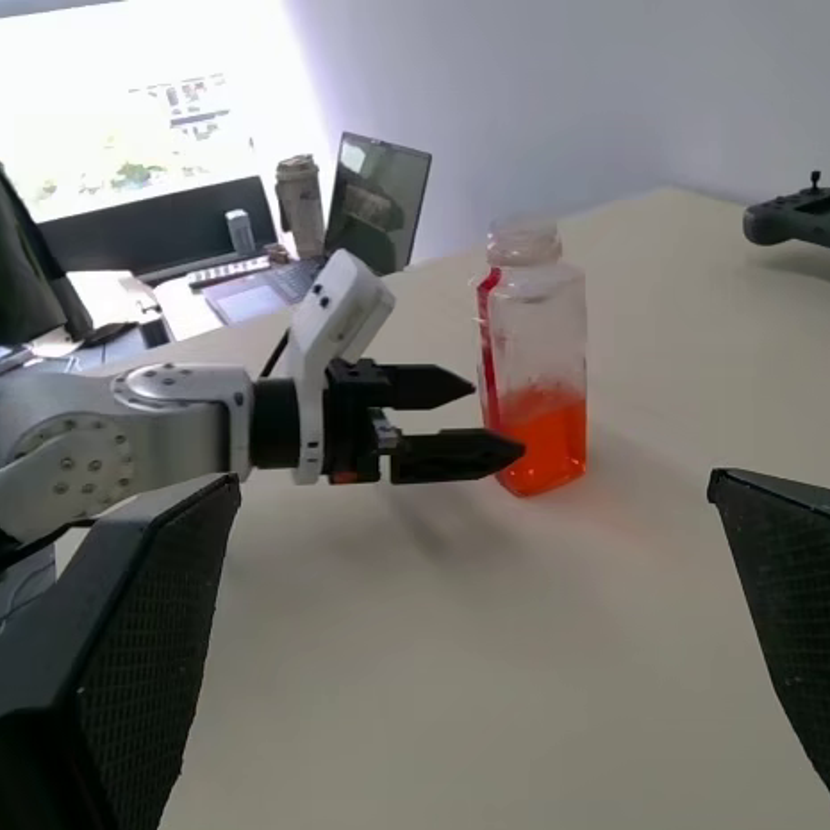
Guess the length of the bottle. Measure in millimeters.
159
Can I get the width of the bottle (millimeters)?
61
